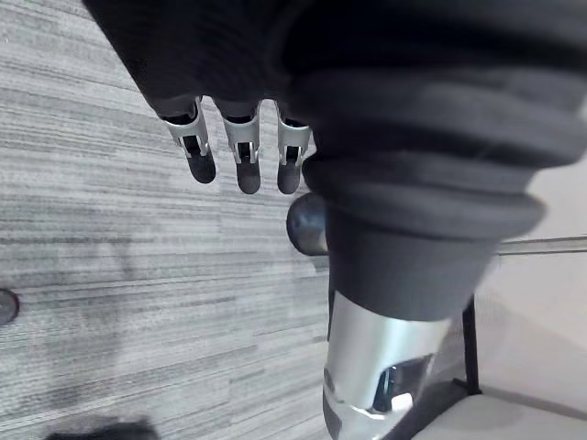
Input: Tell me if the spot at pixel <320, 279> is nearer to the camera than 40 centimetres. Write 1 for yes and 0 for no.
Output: 0
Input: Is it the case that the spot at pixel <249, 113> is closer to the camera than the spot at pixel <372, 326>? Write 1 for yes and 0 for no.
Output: 0
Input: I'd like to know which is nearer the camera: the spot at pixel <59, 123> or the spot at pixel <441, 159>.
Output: spot at pixel <441, 159>
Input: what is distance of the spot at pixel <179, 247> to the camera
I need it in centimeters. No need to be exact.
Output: 58
